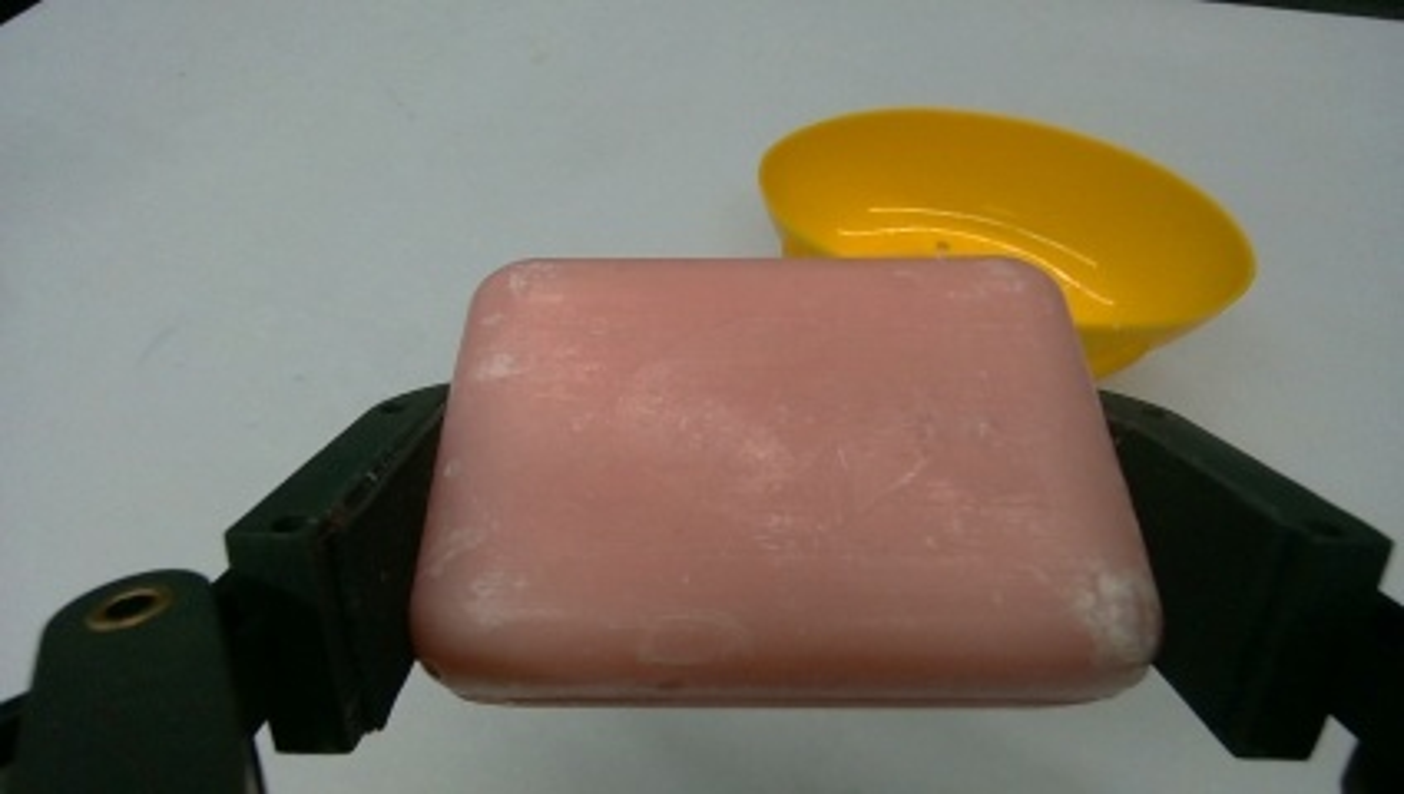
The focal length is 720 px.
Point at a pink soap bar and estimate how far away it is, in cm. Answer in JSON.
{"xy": [783, 504], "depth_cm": 7.2}
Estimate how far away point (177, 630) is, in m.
0.059
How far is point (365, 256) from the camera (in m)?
0.292
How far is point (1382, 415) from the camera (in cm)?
20.6
